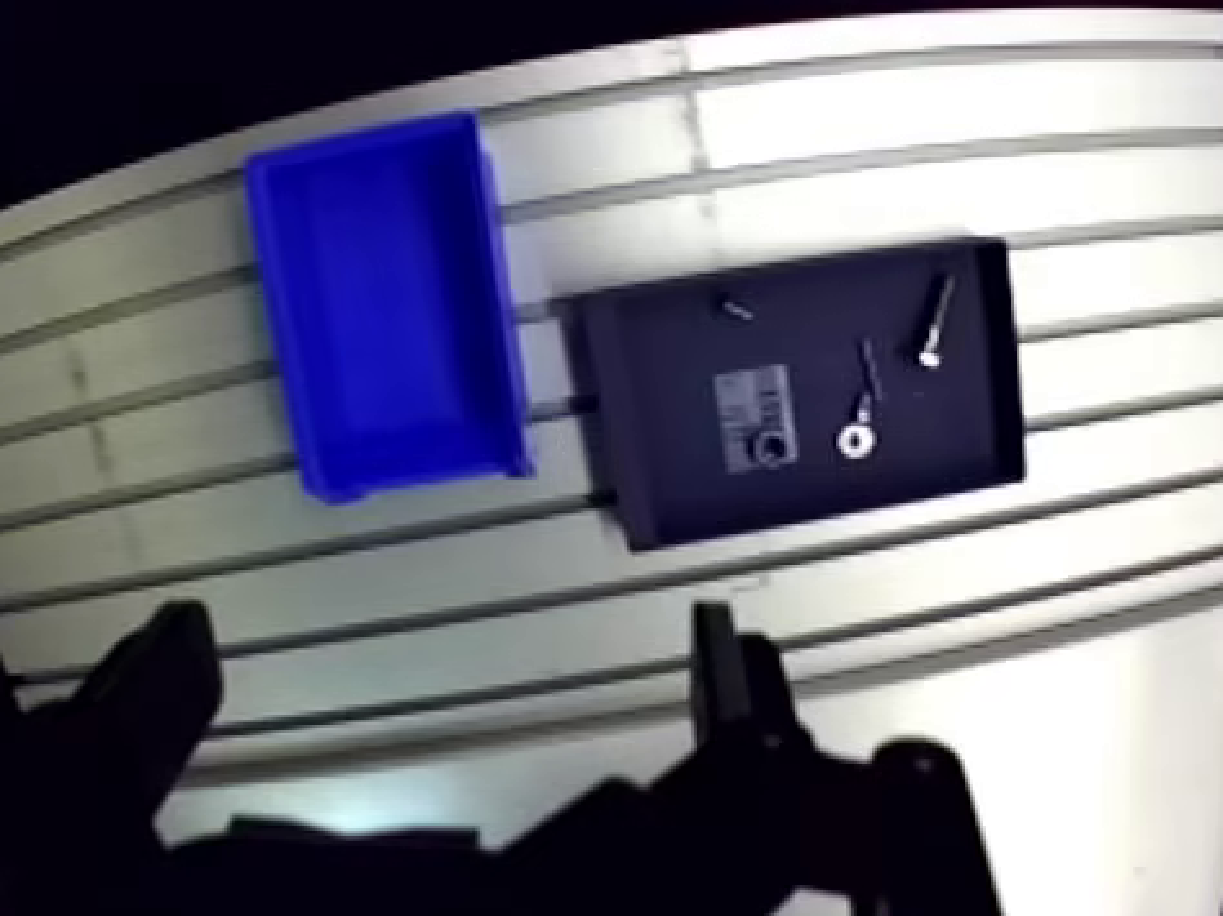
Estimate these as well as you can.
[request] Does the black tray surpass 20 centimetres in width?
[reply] No
